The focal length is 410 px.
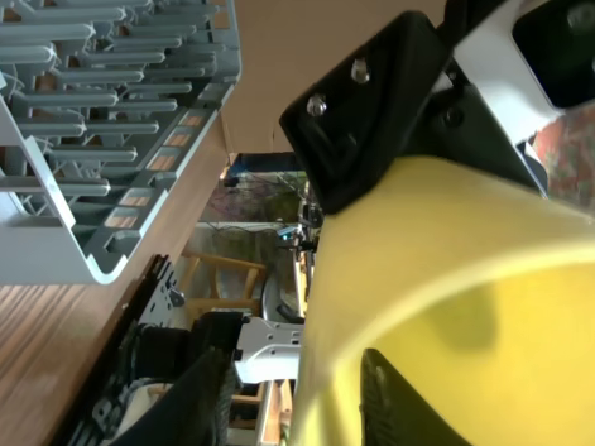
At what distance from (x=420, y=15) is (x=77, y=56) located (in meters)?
0.388

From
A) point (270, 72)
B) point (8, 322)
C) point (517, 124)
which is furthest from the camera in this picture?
point (270, 72)

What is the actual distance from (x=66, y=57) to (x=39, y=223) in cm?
20.5

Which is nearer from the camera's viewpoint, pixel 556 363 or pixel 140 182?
pixel 556 363

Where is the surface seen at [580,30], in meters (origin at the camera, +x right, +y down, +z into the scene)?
(0.093, -0.063, 0.134)

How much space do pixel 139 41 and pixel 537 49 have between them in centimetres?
44.0

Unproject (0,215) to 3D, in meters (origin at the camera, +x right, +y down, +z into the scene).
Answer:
(-0.193, -0.005, 0.264)

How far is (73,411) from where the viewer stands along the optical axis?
1.411ft

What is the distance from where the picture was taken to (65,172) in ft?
1.274

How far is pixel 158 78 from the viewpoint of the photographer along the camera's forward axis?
560 mm

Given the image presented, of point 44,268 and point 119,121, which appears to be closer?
point 44,268

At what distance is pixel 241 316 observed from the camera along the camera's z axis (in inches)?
19.21

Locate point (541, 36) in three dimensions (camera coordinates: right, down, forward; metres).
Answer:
(0.084, -0.065, 0.141)

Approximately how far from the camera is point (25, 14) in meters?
0.334

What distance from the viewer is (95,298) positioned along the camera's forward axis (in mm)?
461

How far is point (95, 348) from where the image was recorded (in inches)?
18.15

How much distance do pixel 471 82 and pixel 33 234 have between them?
0.893 feet

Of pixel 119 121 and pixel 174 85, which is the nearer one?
pixel 119 121

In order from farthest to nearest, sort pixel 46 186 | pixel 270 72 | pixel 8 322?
pixel 270 72 > pixel 8 322 > pixel 46 186

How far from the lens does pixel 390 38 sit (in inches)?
5.34

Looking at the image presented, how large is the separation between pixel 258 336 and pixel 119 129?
0.878 ft

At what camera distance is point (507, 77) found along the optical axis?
0.495ft

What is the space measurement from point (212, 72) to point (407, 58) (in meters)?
0.585
